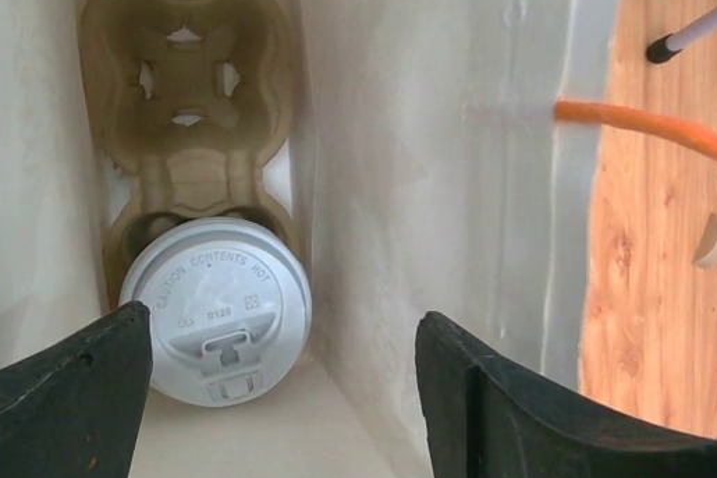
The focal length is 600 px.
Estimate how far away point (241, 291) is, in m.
0.28
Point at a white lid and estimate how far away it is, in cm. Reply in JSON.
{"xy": [215, 276], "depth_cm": 27.1}
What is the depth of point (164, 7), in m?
0.28
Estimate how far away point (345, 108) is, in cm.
24.6
